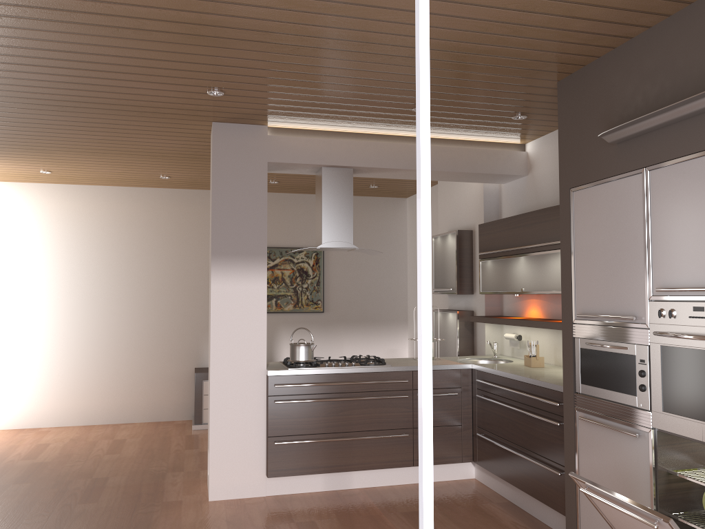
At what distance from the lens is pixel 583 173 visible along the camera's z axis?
3.36 m

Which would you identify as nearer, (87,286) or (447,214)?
(447,214)

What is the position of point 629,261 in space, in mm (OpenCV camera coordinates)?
(1368, -15, 3013)

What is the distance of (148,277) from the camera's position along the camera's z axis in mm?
7056

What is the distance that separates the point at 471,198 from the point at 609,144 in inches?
102

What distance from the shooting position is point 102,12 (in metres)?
2.71

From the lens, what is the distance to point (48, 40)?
9.87ft

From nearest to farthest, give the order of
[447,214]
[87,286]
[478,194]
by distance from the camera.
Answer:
1. [478,194]
2. [447,214]
3. [87,286]

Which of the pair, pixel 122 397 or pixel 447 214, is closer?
pixel 447 214

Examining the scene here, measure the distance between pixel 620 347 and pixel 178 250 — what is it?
535 cm

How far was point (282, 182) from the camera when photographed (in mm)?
6825

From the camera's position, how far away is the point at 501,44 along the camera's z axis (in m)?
3.07

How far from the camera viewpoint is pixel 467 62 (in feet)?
10.8

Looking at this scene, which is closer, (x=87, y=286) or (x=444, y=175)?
(x=444, y=175)

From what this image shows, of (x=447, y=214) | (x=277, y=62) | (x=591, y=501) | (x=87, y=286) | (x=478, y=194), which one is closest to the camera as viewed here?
(x=591, y=501)

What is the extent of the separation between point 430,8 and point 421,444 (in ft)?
7.03

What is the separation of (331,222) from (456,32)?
205 centimetres

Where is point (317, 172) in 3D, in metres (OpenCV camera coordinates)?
(-0.28, -0.73, 4.85)

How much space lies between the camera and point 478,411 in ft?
15.2

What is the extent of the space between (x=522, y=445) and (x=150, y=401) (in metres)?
4.56

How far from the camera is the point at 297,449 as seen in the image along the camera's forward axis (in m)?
4.39

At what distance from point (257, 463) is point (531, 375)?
6.65 ft

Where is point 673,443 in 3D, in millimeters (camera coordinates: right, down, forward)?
(1506, 841, 2863)
